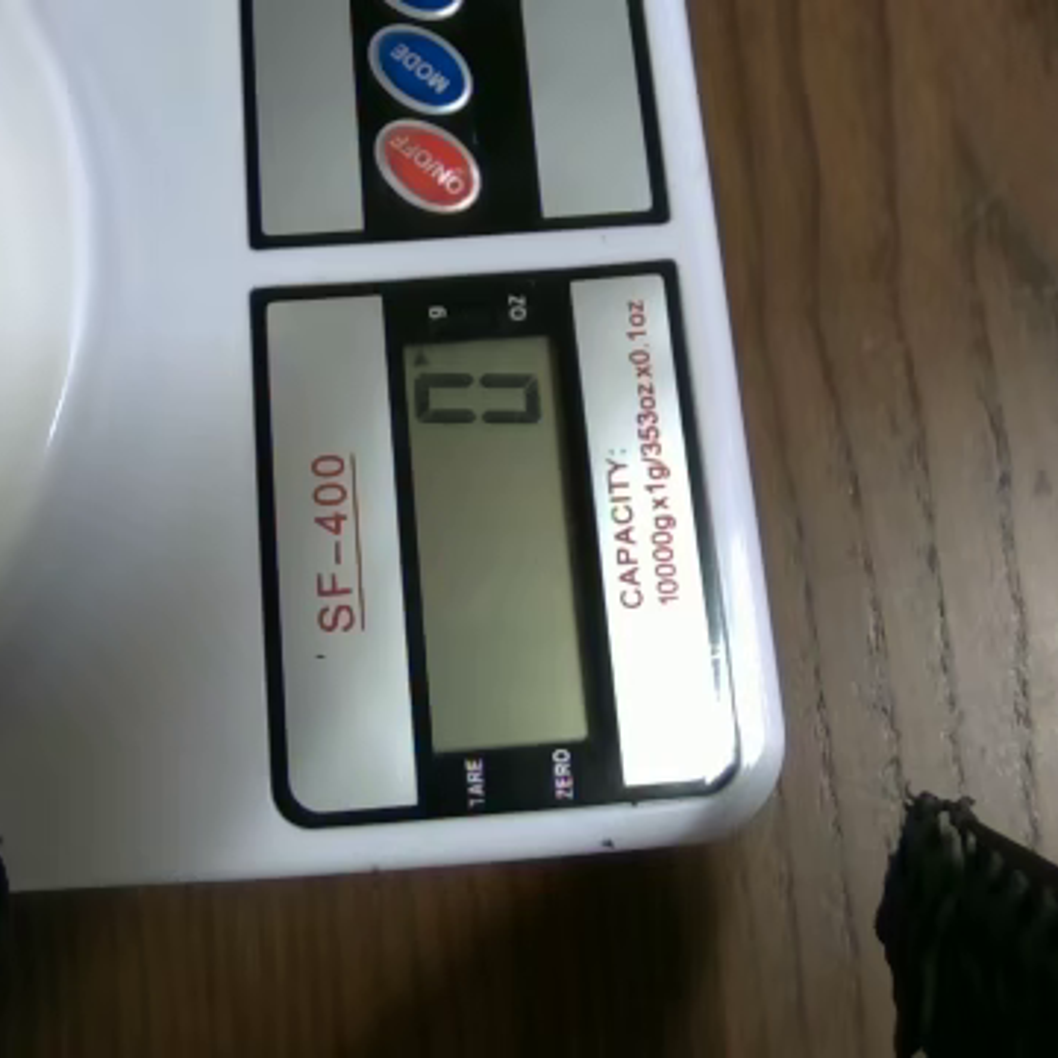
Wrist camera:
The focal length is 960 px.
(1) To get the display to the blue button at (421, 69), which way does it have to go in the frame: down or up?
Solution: up
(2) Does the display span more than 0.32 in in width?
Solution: yes
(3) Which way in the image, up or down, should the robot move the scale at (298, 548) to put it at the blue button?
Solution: up
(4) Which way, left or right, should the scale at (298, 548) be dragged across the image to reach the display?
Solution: right
